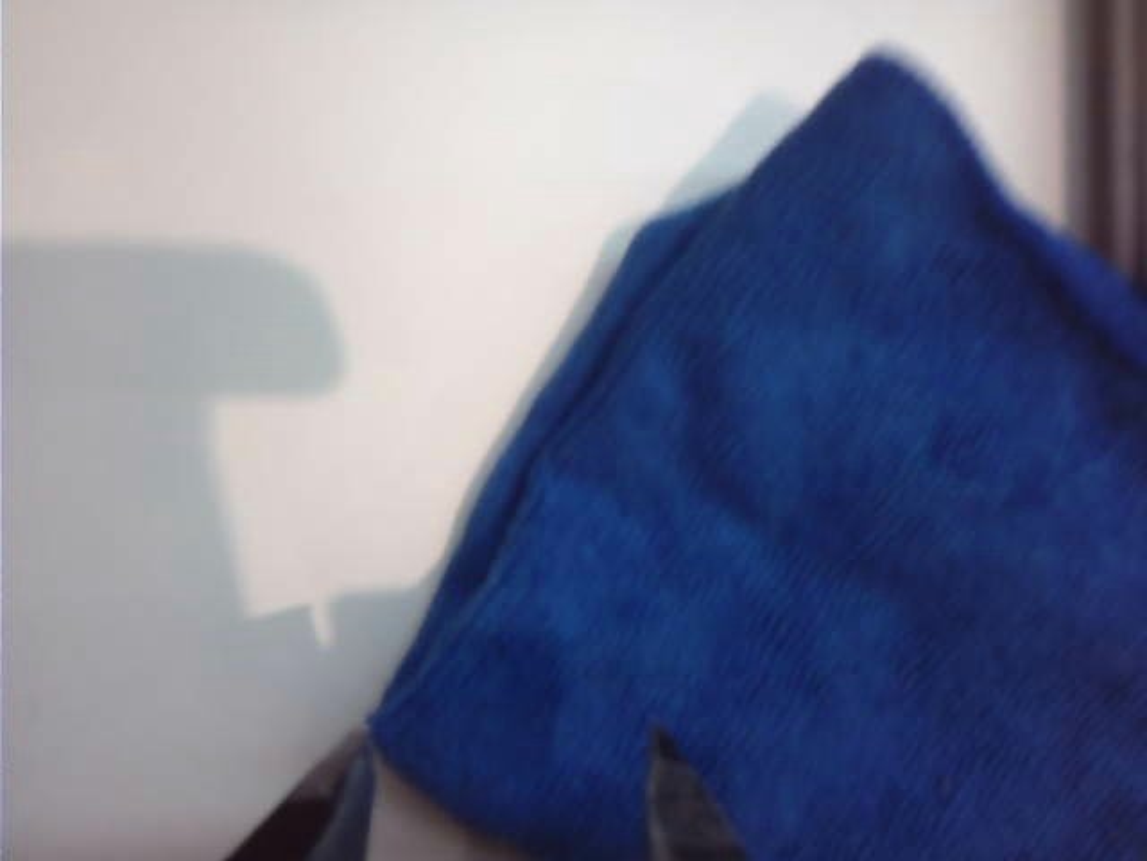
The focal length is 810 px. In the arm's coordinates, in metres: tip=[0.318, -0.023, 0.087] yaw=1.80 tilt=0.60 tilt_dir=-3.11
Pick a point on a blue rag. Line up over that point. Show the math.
Blue rag: at (825, 540)
Spot straight below the gripper: (498, 679)
Gap right in the picture: about 0.060 m
Gap up in the picture: about 0.024 m
Picture right, in the arm's axes = (cos(yaw), sin(yaw)) = (cos(1.80), sin(1.80)) = (-0.227, 0.974)
Picture up, in the arm's axes = (-sin(yaw), cos(yaw)) = (-0.974, -0.227)
Move = gap right * picture right + gap up * picture up = 0.060 * (-0.227, 0.974) + 0.024 * (-0.974, -0.227) = (-0.037, 0.053) m
Goal = tip + move = (0.318, -0.023) + (-0.037, 0.053) = (0.281, 0.030) m
Length of the move = sqrt((-0.037)^2 + 0.053^2) = 0.065 m
Already lined up (within 0.02 m)? 0.065 >= 0.02, so no
